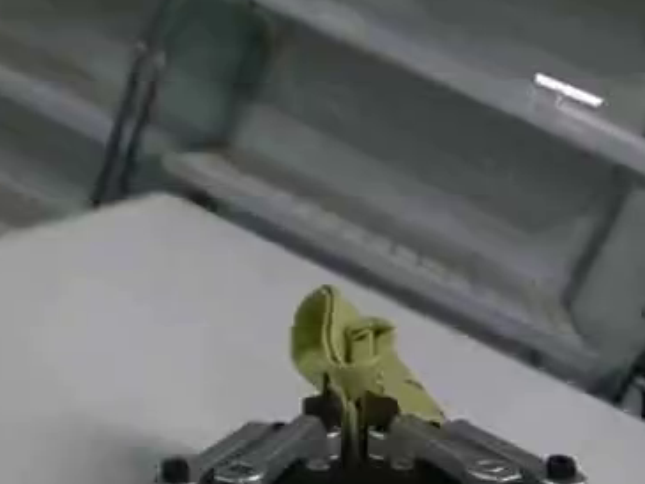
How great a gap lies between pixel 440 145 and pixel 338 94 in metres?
0.275

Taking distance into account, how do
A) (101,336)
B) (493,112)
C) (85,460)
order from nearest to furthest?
(85,460), (101,336), (493,112)

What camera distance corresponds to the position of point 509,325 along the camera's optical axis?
106.3 centimetres

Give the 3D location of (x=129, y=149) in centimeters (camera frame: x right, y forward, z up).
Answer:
(-33.8, 102.4, 16.2)

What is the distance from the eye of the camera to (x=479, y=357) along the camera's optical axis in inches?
24.34

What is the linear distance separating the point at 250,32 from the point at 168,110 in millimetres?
359

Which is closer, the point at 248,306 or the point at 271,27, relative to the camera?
the point at 248,306

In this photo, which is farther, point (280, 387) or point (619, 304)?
point (619, 304)

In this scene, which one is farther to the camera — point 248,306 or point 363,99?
point 363,99

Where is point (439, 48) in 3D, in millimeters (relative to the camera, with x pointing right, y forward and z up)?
(278, 1413, 461)

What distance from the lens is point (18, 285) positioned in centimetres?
37.4

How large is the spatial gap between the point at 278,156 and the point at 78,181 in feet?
1.579

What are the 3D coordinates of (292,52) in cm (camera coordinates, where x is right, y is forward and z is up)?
(-7.3, 141.7, 45.5)

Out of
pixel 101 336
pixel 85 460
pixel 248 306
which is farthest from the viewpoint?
pixel 248 306

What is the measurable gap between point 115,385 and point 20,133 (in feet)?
4.285

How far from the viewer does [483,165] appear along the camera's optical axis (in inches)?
54.96

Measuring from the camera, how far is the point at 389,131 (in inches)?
55.75

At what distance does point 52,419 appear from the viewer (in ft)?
0.910

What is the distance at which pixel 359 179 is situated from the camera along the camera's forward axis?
4.747 feet

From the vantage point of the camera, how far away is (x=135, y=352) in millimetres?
359

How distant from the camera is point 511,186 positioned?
1.394 metres

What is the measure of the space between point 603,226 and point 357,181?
0.574 meters
